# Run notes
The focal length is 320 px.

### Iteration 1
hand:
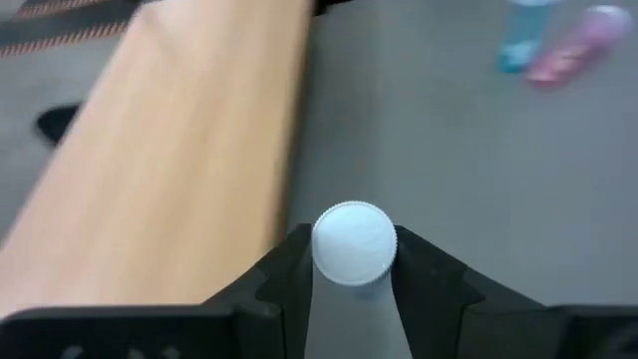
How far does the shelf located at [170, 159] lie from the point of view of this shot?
217mm, roughly.
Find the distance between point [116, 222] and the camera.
Maybe 201mm.

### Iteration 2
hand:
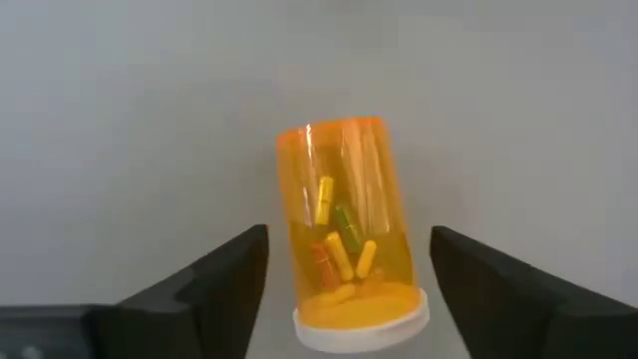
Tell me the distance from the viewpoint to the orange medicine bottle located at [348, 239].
I'd say 94mm.

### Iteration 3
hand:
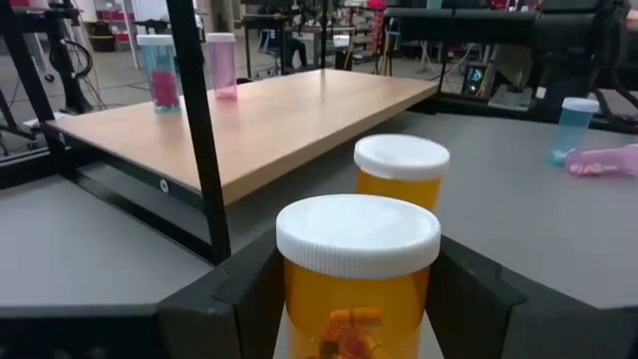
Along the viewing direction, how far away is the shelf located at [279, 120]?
It's 272mm away.
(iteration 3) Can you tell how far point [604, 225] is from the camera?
219mm or so.
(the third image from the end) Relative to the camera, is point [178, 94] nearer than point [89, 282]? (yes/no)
no
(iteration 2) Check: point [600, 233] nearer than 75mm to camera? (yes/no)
no
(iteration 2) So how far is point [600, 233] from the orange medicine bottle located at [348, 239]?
They're about 144mm apart.
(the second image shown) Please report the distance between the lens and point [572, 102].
The depth is 155mm.
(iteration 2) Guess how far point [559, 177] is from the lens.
153mm, roughly.
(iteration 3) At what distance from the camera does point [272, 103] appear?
Maybe 325mm.
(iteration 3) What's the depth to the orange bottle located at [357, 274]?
Maybe 70mm.
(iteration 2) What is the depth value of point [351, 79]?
135mm from the camera.
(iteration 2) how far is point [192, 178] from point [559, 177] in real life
Roughly 166mm.
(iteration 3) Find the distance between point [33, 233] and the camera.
196mm from the camera.
